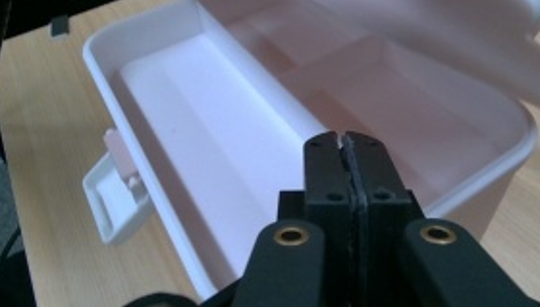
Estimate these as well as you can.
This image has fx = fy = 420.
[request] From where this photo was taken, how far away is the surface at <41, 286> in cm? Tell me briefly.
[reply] Somewhere near 30.6 centimetres.
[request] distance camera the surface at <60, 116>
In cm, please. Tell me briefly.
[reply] Depth: 42.5 centimetres.
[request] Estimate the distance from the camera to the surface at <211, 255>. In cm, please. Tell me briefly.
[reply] 18.1 centimetres from the camera.
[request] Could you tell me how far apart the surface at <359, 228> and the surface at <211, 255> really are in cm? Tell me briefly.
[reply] Looks like 11.3 centimetres.
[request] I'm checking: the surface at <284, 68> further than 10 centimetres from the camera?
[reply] yes
